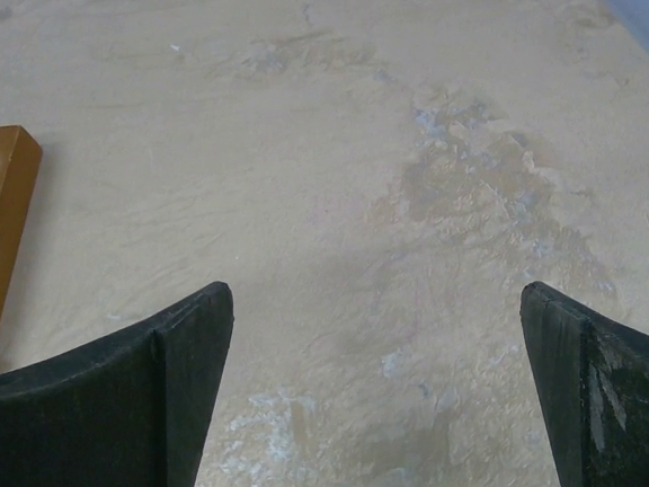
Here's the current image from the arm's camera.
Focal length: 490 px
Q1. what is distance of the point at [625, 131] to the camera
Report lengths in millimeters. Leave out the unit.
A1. 257

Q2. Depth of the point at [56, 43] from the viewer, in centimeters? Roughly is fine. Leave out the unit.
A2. 34

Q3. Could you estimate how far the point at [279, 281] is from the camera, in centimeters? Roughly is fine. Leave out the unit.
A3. 23

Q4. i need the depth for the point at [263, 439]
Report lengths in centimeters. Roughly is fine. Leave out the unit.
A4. 20

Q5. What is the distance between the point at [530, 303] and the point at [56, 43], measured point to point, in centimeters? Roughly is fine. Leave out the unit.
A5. 34

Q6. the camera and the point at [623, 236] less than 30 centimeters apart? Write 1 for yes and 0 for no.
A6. 1

